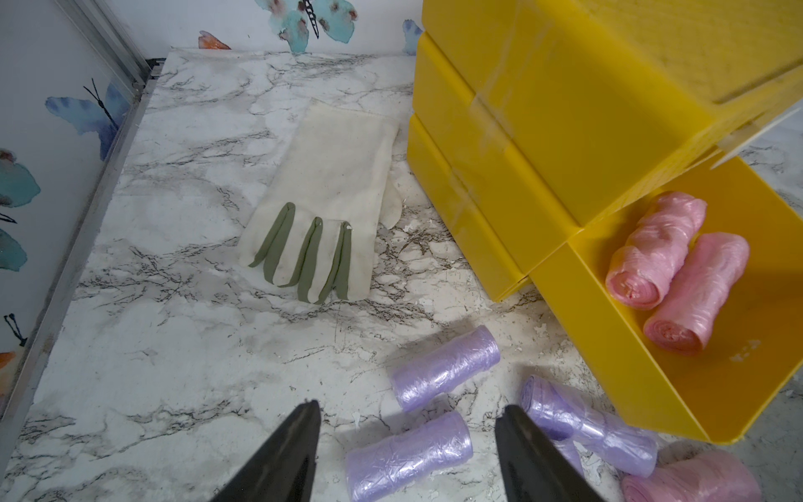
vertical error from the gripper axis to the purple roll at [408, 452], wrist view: 5.7 in down
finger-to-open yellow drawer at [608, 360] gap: 6.9 in
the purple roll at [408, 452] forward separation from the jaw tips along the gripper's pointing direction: 2.8 in
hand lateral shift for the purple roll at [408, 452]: 0.1 in to the right
